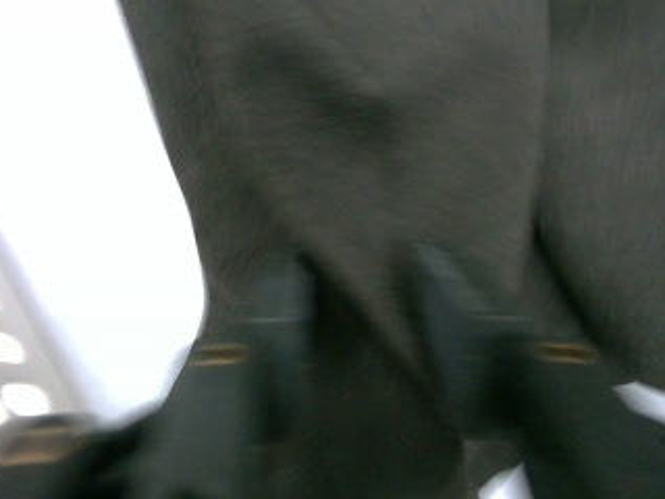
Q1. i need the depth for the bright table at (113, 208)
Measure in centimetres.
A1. 14.3 cm.

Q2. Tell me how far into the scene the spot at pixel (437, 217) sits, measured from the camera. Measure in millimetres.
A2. 100 mm.

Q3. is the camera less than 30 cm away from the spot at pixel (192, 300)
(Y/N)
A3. Y.

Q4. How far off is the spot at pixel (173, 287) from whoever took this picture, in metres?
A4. 0.138 m.

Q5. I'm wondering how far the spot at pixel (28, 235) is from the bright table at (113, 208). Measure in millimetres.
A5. 28 mm.

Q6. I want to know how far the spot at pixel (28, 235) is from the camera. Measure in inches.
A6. 5.5 in.

